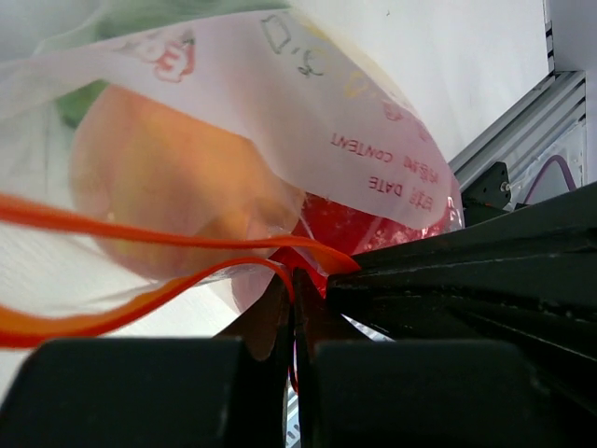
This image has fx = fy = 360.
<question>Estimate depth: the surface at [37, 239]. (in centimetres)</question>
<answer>25 centimetres</answer>
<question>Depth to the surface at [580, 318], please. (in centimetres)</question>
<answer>6 centimetres</answer>
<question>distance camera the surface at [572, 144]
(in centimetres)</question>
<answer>59 centimetres</answer>
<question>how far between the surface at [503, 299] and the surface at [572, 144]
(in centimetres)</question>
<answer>67 centimetres</answer>
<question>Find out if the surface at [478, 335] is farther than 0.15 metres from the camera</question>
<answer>no</answer>
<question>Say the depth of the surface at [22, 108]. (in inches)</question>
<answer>9 inches</answer>
